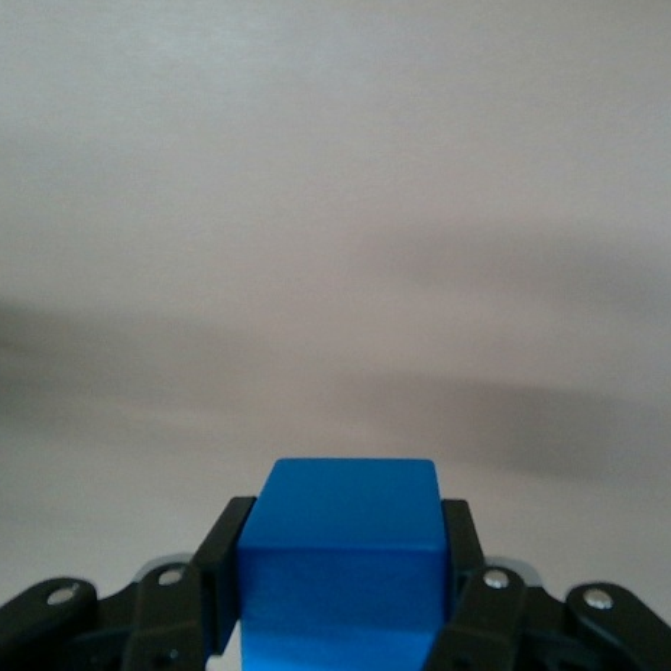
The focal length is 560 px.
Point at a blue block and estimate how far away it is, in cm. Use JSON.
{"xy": [343, 544], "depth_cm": 12.4}
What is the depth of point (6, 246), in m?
0.327
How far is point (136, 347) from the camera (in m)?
0.341
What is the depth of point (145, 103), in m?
0.298
